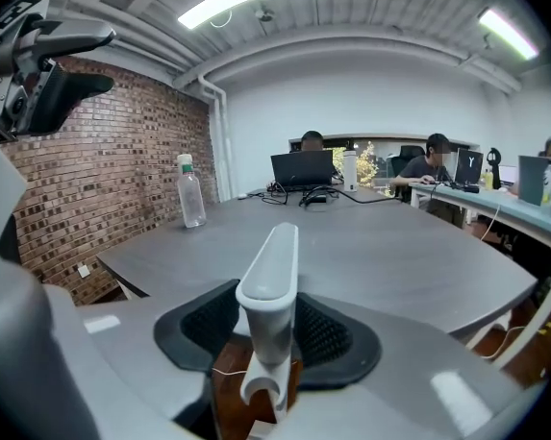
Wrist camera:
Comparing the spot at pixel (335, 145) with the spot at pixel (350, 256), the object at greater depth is the spot at pixel (335, 145).
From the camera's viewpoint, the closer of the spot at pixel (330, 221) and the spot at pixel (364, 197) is the spot at pixel (330, 221).
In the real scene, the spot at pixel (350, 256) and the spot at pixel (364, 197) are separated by 453 millimetres, point to point.
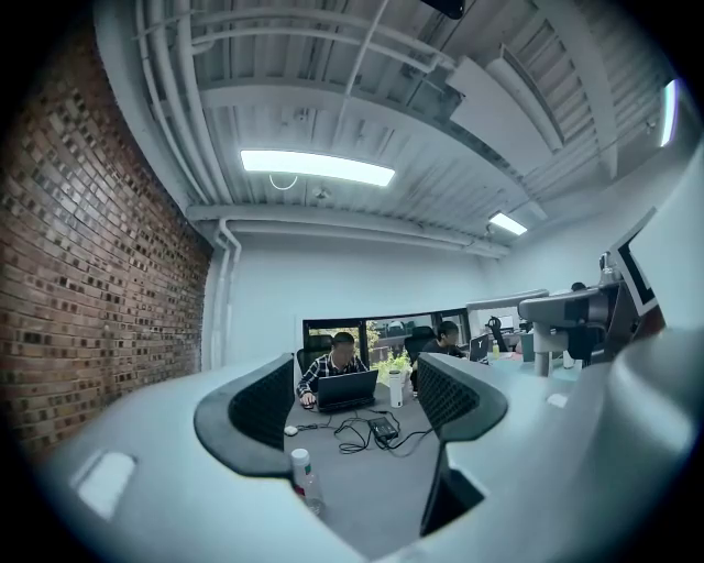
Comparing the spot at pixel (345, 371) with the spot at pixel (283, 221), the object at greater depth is the spot at pixel (283, 221).
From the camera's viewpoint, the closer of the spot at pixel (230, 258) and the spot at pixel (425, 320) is the spot at pixel (230, 258).
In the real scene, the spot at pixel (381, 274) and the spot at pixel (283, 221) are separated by 1659 millimetres, point to point.
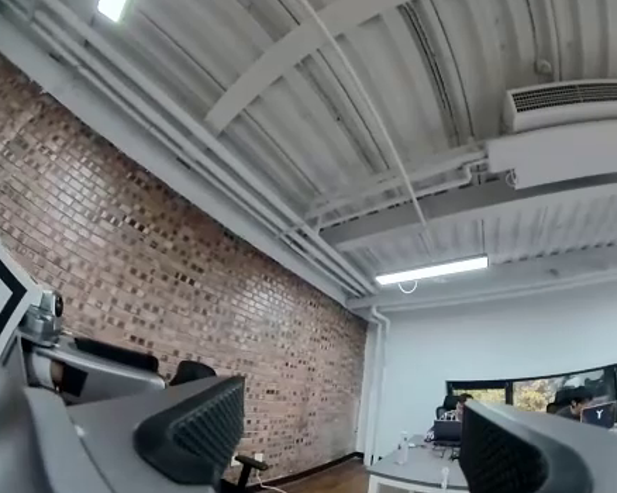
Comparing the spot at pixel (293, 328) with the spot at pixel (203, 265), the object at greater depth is the spot at pixel (293, 328).
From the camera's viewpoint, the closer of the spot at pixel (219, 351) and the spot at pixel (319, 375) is the spot at pixel (219, 351).
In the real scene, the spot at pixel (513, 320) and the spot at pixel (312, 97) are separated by 3501 millimetres, point to point.
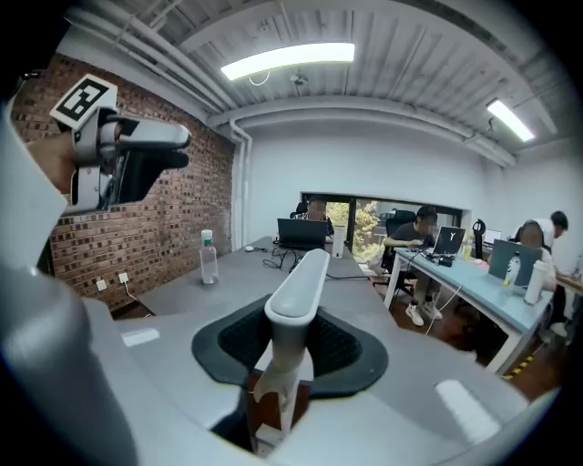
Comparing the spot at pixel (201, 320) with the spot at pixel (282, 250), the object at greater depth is the spot at pixel (282, 250).
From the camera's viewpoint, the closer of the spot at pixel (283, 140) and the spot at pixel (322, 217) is the spot at pixel (322, 217).
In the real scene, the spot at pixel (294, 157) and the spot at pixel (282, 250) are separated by 1836 millimetres, point to point.
